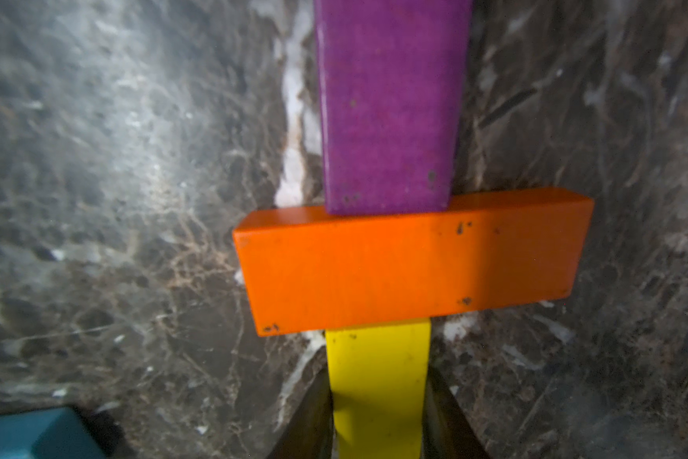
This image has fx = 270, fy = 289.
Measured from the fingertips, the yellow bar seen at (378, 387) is 1.5 cm away.
